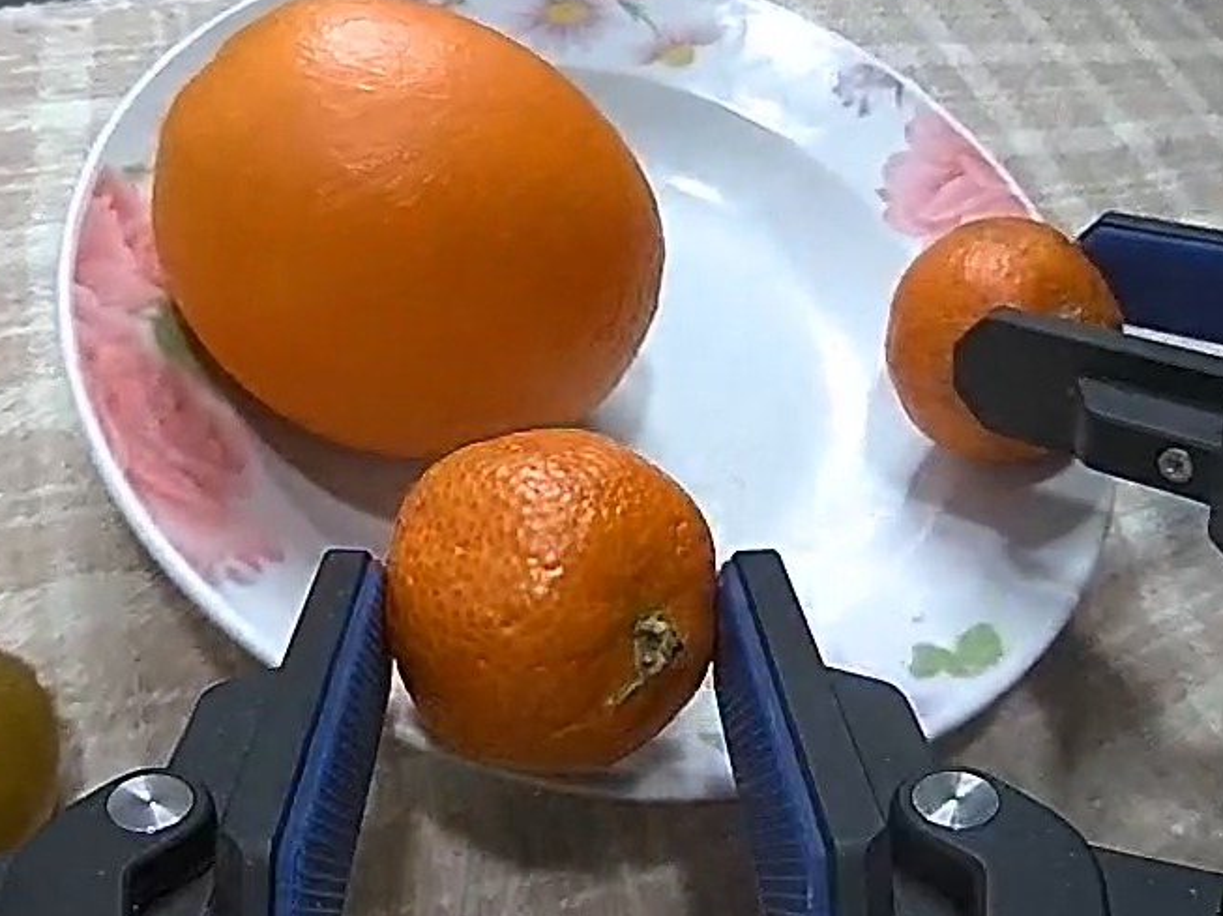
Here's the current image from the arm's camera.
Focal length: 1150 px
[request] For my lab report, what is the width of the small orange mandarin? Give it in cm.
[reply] 3 cm
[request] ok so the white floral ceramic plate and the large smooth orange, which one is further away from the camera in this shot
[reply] the white floral ceramic plate
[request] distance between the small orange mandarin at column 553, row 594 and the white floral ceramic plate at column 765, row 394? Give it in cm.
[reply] 11 cm
